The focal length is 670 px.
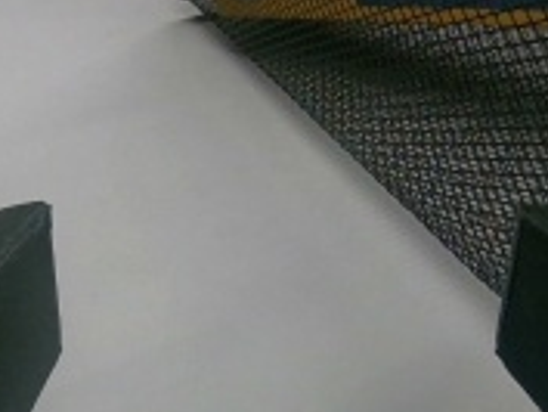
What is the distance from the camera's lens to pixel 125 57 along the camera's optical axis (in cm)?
29.4

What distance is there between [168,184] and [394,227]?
76mm

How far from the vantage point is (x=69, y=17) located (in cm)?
32.3

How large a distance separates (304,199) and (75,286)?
0.08 meters

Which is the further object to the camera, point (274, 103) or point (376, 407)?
point (274, 103)

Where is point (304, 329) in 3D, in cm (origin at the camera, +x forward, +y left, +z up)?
(18.0, -0.8, -3.4)

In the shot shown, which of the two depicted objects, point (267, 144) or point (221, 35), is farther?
point (221, 35)

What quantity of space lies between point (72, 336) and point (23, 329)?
0.09m

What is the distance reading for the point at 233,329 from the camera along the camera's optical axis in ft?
0.59

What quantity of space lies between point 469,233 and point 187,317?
0.293ft

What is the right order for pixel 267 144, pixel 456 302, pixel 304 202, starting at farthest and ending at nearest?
pixel 267 144 > pixel 304 202 > pixel 456 302

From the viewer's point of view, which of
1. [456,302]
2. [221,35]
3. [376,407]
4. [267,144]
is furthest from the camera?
[221,35]

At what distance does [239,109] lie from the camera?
0.26 meters

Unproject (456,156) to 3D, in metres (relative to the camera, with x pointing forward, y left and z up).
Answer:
(0.236, -0.062, 0.016)

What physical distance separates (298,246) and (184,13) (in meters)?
0.17

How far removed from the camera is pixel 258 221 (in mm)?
214

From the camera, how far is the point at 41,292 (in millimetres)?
98

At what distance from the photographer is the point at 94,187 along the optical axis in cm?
22.4

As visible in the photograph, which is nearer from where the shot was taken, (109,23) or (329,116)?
(329,116)

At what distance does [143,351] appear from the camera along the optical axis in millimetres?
173

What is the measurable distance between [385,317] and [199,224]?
65mm

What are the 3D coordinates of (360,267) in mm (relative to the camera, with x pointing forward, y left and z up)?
(199, -25, -19)

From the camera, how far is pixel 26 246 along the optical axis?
0.09 m
